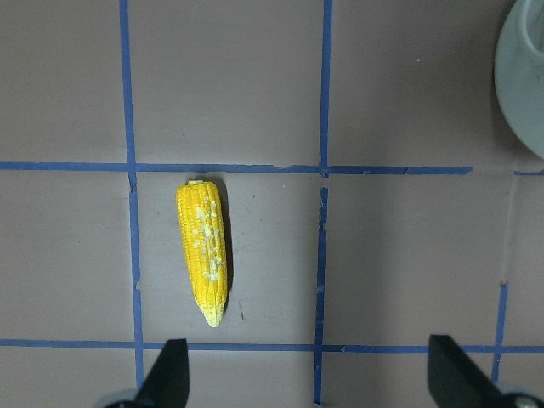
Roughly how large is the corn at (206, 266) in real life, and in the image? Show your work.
Actual size ≈ 19.0 cm
Edge pixels: (195, 181), (214, 327)
Apparent size = sqrt((214 - 195)^2 + (327 - 181)^2) = 147 px
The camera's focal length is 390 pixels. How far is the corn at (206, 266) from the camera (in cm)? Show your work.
Distance = focal length * actual size / apparent size = 390 * 19.0 / 147 = 50.4 cm
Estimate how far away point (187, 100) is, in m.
0.477
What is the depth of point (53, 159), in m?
0.489
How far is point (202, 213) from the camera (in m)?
0.465
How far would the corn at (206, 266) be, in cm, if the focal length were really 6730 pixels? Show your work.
Distance = focal length * actual size / apparent size = 6730 * 19.0 / 147 = 869.9 cm
